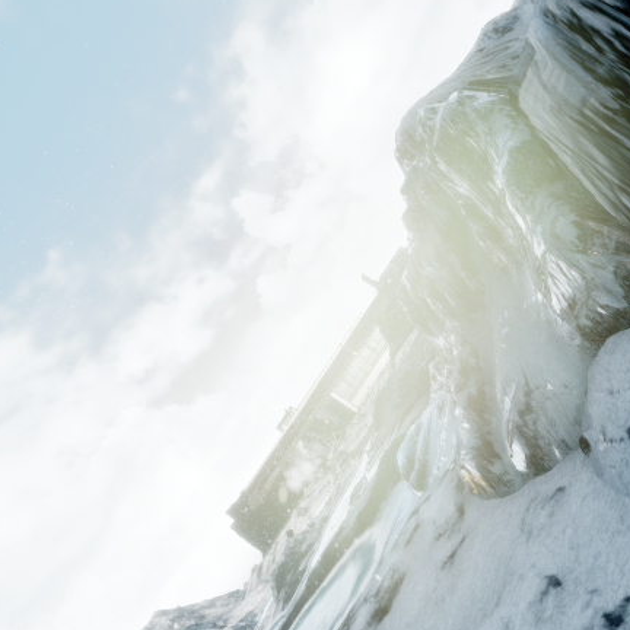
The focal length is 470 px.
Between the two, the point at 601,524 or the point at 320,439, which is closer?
the point at 601,524

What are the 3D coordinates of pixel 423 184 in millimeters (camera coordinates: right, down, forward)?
(2182, -2575, 9011)

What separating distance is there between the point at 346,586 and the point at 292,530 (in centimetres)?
2200

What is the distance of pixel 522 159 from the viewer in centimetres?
526

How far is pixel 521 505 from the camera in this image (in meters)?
6.29

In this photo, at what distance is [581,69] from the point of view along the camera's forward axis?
3.84 metres

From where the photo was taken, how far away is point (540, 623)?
4.37m

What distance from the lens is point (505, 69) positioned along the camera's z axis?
27.1ft

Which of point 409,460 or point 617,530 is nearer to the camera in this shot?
point 617,530

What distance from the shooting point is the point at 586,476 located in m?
5.19

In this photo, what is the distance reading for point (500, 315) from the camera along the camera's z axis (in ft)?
22.9

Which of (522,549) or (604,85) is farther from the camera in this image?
(522,549)

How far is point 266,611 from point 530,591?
26.7 metres

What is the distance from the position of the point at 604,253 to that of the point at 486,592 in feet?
14.4

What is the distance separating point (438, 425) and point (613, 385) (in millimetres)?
6914

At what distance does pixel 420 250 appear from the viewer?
8.86m

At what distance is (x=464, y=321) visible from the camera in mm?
7829

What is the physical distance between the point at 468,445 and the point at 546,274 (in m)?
3.09

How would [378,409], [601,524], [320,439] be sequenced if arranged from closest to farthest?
[601,524]
[378,409]
[320,439]

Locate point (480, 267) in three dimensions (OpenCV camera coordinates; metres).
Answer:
(2.79, -0.79, 7.58)

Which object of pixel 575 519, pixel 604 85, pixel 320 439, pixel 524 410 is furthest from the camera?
pixel 320 439

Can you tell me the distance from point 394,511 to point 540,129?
11284mm

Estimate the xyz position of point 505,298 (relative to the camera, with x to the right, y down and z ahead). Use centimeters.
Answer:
(294, -26, 695)
